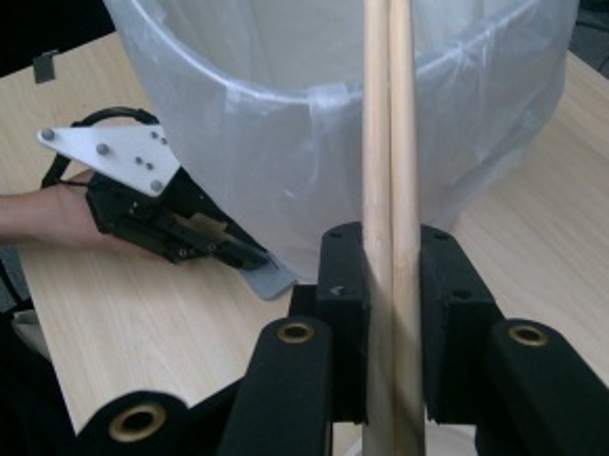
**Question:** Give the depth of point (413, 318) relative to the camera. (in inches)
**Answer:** The camera is 3.4 inches from point (413, 318).

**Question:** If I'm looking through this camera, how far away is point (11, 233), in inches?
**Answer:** Roughly 14.1 inches from the viewpoint.

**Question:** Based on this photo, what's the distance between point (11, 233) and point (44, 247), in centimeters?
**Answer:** Roughly 7.3 centimeters.

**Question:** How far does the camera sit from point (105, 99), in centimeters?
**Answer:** 51.5 centimeters from the camera.

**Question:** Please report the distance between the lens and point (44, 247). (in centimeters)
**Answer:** Roughly 42.9 centimeters from the viewpoint.

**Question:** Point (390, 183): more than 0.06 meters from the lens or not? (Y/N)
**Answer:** Y.

